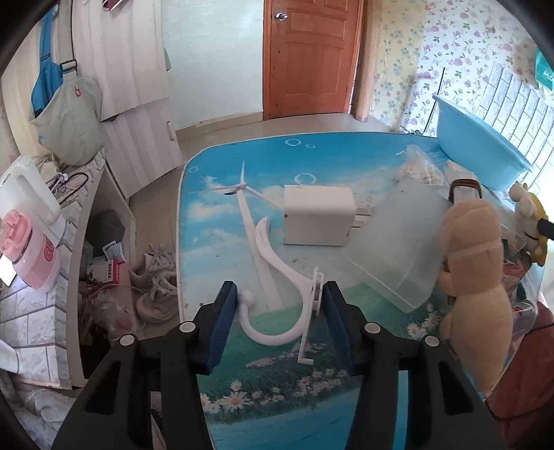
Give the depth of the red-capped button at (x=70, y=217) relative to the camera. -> I can't spot any red-capped button.
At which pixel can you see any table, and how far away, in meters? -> (x=329, y=162), 0.225 metres
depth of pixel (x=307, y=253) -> It's 0.147 metres away.
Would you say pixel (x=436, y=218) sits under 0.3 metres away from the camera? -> yep
